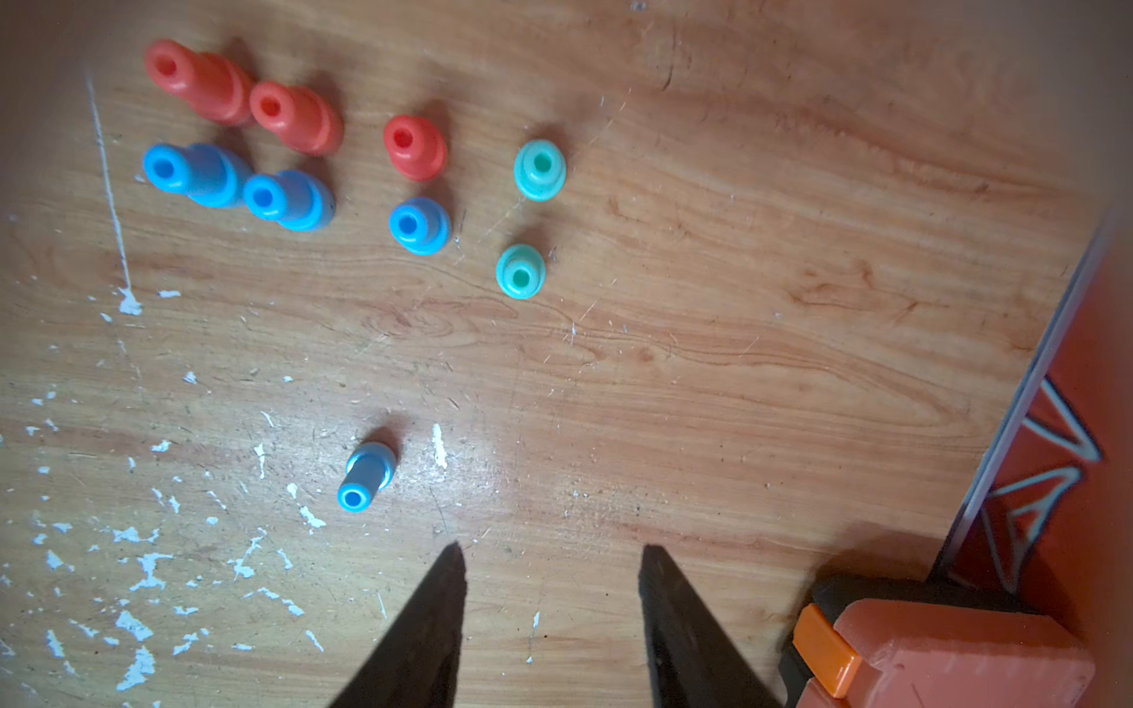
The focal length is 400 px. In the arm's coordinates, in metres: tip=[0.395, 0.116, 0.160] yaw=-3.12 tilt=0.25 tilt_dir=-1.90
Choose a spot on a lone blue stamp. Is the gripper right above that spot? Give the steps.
Lone blue stamp: pixel (366, 474)
Where the gripper would land: (535, 378)
Error right in the picture ≈ -0.092 m
Error up in the picture ≈ -0.041 m
Picture right, in the arm's axes = (cos(yaw), sin(yaw)) = (cos(-3.12), sin(-3.12)) = (-1.000, -0.022)
Picture up, in the arm's axes = (-sin(yaw), cos(yaw)) = (0.022, -1.000)
Move = error right * picture right + error up * picture up = -0.092 * (-1.000, -0.022) + (-0.041) * (0.022, -1.000) = (0.091, 0.043) m
Target = tip + move = (0.395, 0.116) + (0.091, 0.043) = (0.486, 0.159) m
Distance to move = sqrt(0.091^2 + 0.043^2) = 0.101 m
Lined up (within 0.02 m)? 0.101 >= 0.02, so no
